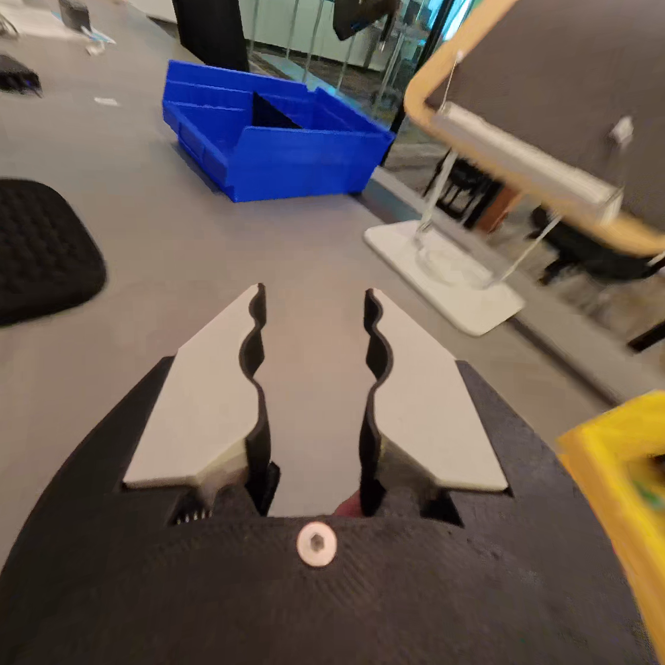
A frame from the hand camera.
Question: If I drew a straight line from the point at (535, 337) to the point at (195, 168), how long would it be in centimeters? Tell me briefly.
Answer: Around 54.5 centimeters.

Question: The point at (473, 425) vs the point at (142, 165): is the first one nearer the camera? Answer yes or no.
Answer: Yes.

Question: Check whether the distance from the camera to the point at (84, 389) exceeds 40 centimeters. Answer yes or no.
Answer: No.

Question: Range to the point at (195, 168) in centimeters? Tell me briefly.
Answer: Its depth is about 45.9 centimeters.

Question: distance camera the point at (535, 337)
Give it in centimeters. Tell me briefly.
Answer: Approximately 46.6 centimeters.

Question: So how far away from us is the point at (588, 535) in this picture in centimeters? Tell me briefly.
Answer: Depth: 5.8 centimeters.

